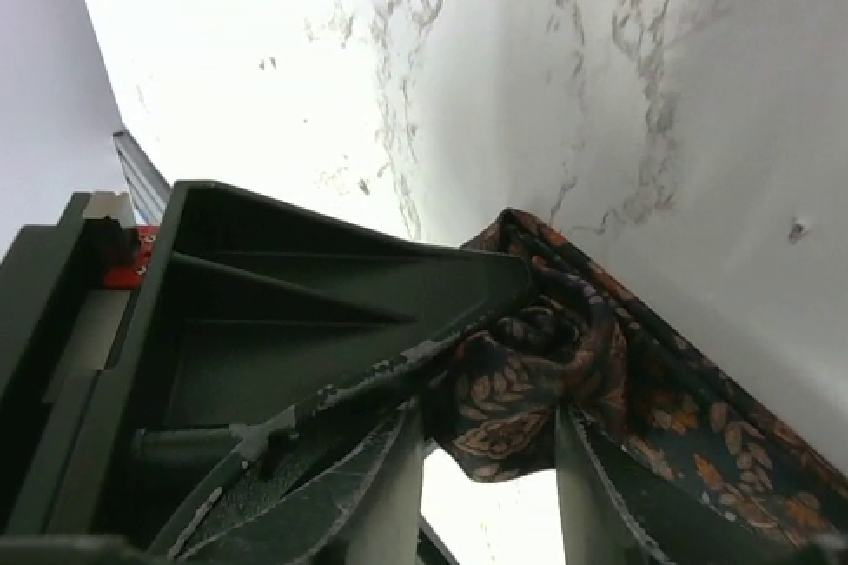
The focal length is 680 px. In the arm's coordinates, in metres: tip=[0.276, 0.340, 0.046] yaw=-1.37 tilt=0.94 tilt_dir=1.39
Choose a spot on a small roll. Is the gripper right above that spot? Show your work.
Small roll: at (544, 358)
Where the gripper would land: (603, 356)
Gap right in the image: about 0.005 m (as if seen from straight overhead; perspective puts the point's pixel left of the landing spot)
Gap up in the image: about 0.012 m
Image right, in the arm's axes = (cos(yaw), sin(yaw)) = (cos(-1.37), sin(-1.37)) = (0.199, -0.980)
Image up, in the arm's axes = (-sin(yaw), cos(yaw)) = (0.980, 0.199)
Move = gap right * image right + gap up * image up = 0.005 * (0.199, -0.980) + 0.012 * (0.980, 0.199) = (0.013, -0.003) m
New position = tip + move = (0.276, 0.340) + (0.013, -0.003) = (0.289, 0.337) m
Length of the move = sqrt(0.013^2 + (-0.003)^2) = 0.013 m
Lined up (within 0.02 m)? 0.013 < 0.02, so yes
